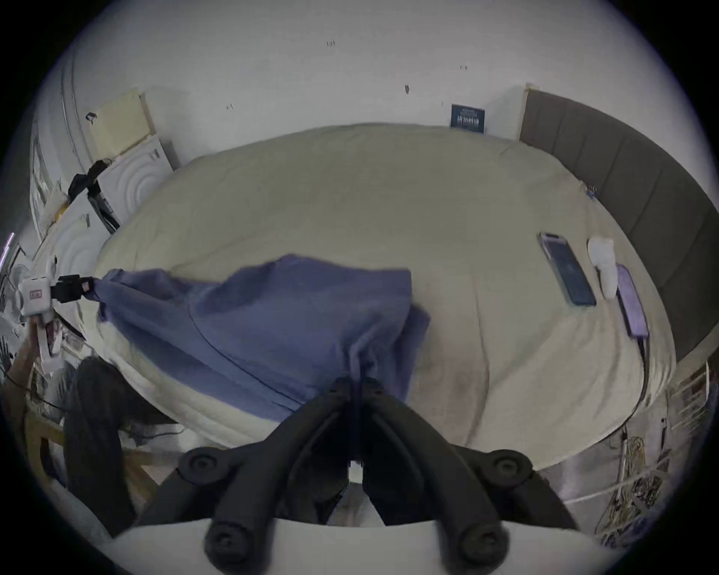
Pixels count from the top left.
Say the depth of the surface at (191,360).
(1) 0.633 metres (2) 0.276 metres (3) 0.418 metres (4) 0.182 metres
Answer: 4
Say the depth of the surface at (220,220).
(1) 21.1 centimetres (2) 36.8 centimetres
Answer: 2
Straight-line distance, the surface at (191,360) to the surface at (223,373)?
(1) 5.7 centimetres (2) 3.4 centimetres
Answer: 1
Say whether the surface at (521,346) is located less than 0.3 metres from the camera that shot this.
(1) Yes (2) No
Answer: 1
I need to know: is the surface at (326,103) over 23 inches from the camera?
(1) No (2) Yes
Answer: 2
